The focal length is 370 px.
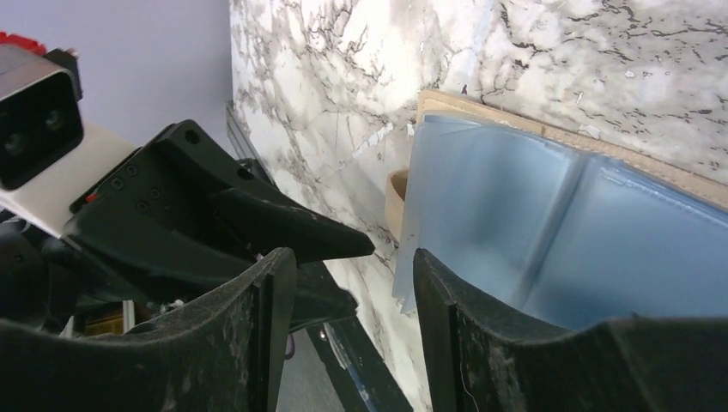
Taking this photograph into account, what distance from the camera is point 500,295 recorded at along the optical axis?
16.1cm

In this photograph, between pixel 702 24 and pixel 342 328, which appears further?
pixel 342 328

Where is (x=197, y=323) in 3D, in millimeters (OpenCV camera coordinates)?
(-34, 23, 75)

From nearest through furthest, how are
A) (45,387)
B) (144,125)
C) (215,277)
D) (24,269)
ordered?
1. (45,387)
2. (215,277)
3. (24,269)
4. (144,125)

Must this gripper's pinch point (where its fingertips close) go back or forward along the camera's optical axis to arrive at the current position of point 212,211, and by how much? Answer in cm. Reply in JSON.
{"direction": "forward", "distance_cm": 6.0}

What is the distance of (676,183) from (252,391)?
12.9 cm

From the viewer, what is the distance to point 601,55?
11.6cm

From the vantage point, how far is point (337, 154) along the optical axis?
0.980 feet

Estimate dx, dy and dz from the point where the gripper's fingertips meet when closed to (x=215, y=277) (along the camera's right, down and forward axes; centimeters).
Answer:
(-6.1, 1.2, 1.3)

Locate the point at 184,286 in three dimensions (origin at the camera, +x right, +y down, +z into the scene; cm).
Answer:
(-8.0, 3.4, 16.3)

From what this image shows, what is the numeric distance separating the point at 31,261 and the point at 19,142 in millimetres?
86

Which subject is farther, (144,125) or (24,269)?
(144,125)

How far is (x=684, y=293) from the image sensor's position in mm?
103

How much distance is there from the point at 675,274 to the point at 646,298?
0.01m

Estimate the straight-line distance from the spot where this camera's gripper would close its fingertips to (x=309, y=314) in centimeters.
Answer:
4.5

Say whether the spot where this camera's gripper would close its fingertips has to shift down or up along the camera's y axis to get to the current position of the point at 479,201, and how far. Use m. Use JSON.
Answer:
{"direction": "up", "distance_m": 0.022}

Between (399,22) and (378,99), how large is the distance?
4.6cm

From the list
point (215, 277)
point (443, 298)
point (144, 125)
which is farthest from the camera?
point (144, 125)

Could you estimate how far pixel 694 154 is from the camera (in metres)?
0.10

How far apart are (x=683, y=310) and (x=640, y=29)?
0.08 m

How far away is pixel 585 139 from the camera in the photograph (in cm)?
12.5

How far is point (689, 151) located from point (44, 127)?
0.22m

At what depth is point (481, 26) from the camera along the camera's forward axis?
0.509ft

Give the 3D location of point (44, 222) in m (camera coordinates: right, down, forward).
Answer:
(-0.134, 0.006, 0.153)

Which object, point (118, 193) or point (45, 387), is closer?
point (45, 387)

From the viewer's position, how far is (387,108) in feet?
0.74

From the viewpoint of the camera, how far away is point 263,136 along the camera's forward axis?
0.49 m
